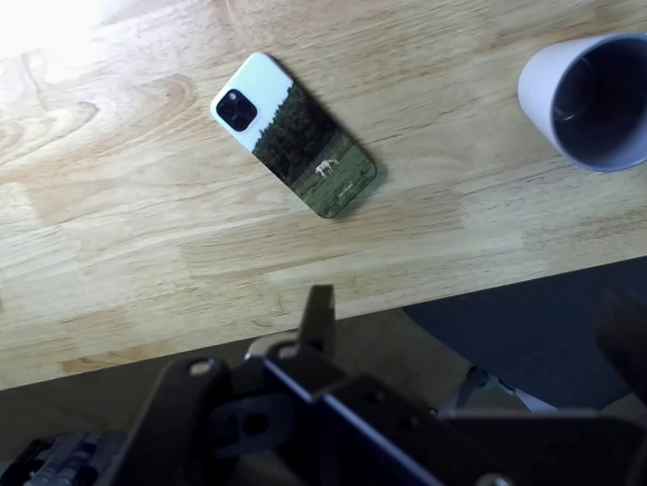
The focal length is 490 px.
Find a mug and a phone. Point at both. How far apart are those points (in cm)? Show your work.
Mug: pixel (604, 85), depth ≈ 40.6 cm
Phone: pixel (265, 110), depth ≈ 43.4 cm
Offset in the image plane ≈ 28.5 cm
Depth offset = 43.4 − 40.6 = 2.8 cm
Total distance = √(offset in the image plane² + depth offset²) = √(28.5² + 2.8²) = 28.6 cm
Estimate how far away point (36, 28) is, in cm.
42.6
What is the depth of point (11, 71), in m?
0.44
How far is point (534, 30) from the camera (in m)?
0.41
